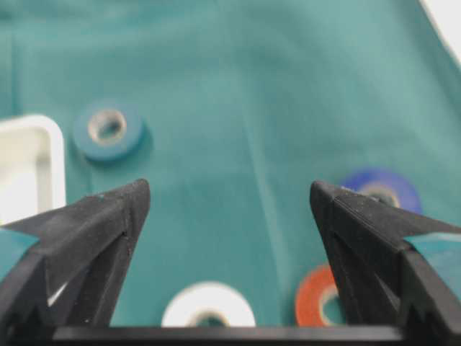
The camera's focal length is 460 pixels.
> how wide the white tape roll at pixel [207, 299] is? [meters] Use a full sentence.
Measured across, the white tape roll at pixel [207, 299] comes to 0.032 meters.
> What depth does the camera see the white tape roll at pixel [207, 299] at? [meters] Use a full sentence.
The range from the camera to the white tape roll at pixel [207, 299] is 0.386 meters.
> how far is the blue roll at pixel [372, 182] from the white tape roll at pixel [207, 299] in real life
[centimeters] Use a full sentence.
The real-world distance between the white tape roll at pixel [207, 299] and the blue roll at pixel [372, 182] is approximately 18.4 centimeters.
